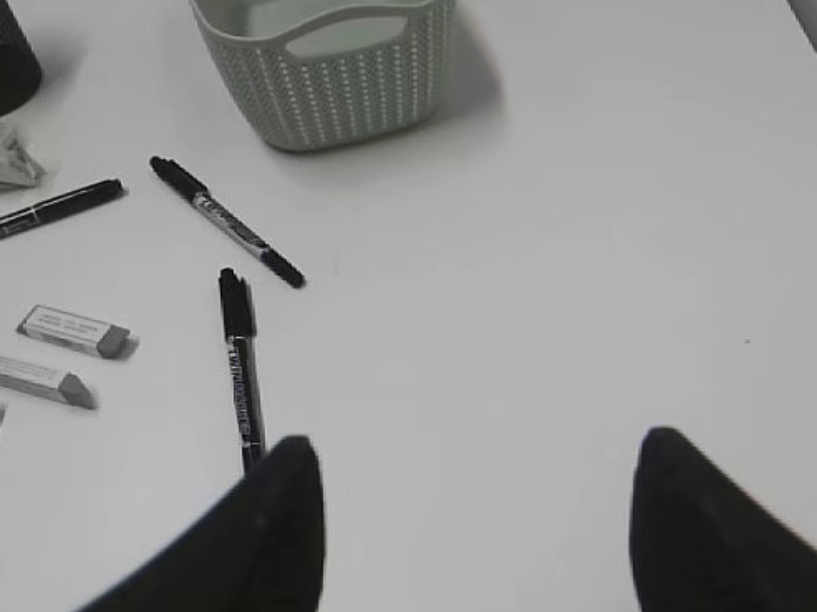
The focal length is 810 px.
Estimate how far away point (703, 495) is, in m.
0.10
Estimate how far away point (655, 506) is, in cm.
10.7
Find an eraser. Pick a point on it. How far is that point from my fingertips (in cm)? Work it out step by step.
Where the fingertips would meet: pixel (480, 494), depth ≈ 12.1 cm
Eraser: pixel (52, 325), depth ≈ 42.2 cm
Forward = object depth − fingertip depth = 42.2 − 12.1 = 30.1 cm
Right of the fingertips ≈ -22.3 cm
Down from the fingertips ≈ -2.4 cm
Straight-line distance = √(forward² + right² + down²) = √(30.1² + (-22.3)² + (-2.4)²) = 37.5 cm
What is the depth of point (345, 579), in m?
0.35
